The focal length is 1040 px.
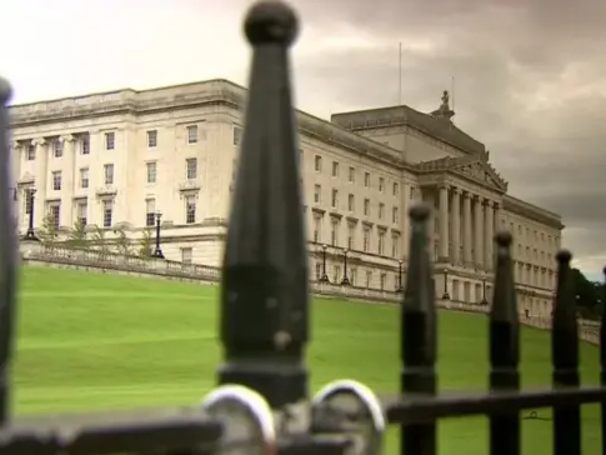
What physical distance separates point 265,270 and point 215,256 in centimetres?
5863

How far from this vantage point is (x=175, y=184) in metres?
64.8

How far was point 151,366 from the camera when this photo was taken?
17001mm

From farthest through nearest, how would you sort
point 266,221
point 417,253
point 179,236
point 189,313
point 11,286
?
point 179,236 > point 189,313 > point 417,253 > point 266,221 > point 11,286

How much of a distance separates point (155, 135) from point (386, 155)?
19734 millimetres

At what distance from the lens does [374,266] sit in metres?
76.5

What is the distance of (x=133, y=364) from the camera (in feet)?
56.1

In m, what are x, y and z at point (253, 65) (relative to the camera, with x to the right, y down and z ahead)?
(-0.08, -0.27, 1.75)

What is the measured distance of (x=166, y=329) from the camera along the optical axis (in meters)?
23.2

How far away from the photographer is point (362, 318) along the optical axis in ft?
93.5

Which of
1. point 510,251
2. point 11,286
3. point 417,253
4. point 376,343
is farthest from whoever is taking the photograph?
point 376,343

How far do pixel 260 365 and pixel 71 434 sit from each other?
489 millimetres

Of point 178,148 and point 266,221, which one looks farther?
point 178,148

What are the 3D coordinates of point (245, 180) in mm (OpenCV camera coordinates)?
(-93, -76, 1690)

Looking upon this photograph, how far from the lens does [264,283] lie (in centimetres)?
167

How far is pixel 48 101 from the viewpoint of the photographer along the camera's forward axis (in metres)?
69.0

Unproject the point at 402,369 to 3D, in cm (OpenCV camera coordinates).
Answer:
(22, 31, 227)

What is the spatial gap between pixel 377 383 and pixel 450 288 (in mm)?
66223

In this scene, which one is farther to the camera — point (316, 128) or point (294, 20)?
point (316, 128)

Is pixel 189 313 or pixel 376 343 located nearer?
pixel 376 343

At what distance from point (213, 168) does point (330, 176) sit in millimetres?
10654

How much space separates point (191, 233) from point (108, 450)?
62430mm

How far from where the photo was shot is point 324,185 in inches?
2763
